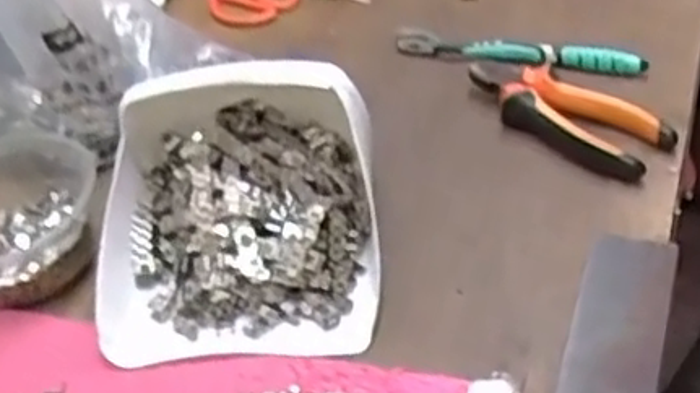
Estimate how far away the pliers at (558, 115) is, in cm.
64.1
